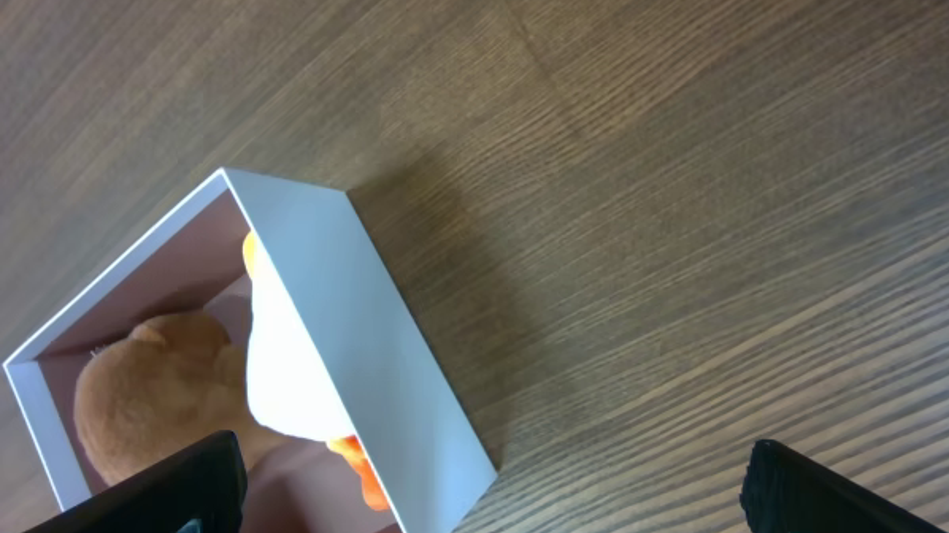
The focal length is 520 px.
> Along the approach axis only, how far from the fingertips to the brown toy near [151, 389] in cm? No need to be exact. Format: JSON
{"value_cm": 15}
> My fingers vs the brown toy near [151, 389]: how far apart, left to right in cm? No need to be exact. Format: JSON Count right as positive.
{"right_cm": -19}
